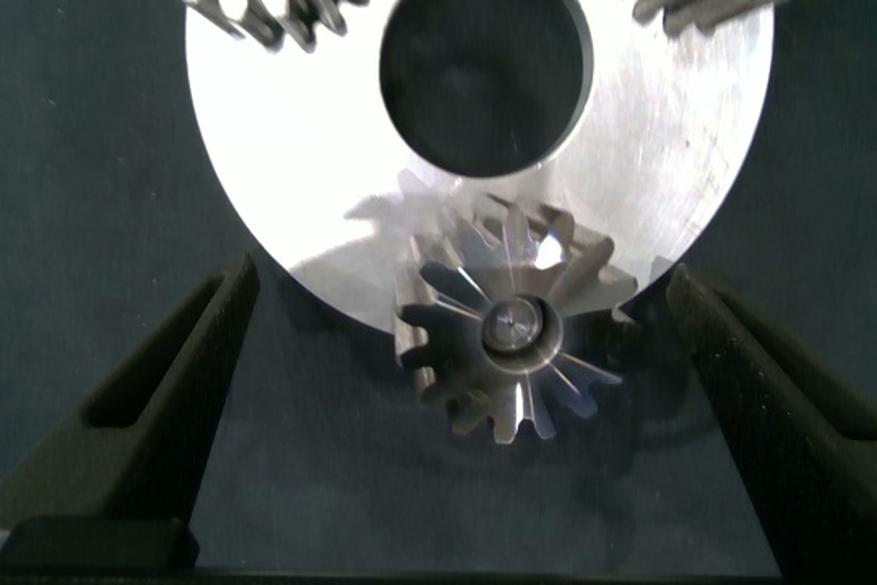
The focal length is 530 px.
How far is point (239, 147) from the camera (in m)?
0.12
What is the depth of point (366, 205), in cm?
12.8
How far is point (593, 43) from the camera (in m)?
0.12
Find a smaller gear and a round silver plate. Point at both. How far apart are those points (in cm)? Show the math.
Smaller gear: at (494, 342), depth ≈ 11.1 cm
Round silver plate: at (335, 192), depth ≈ 12.8 cm
Offset across the image ≈ 5.0 cm
Depth offset = 12.8 - 11.1 = 1.7 cm
Straight-line distance = √(offset across the image² + depth offset²) = √(5.0² + 1.7²) = 5.3 cm
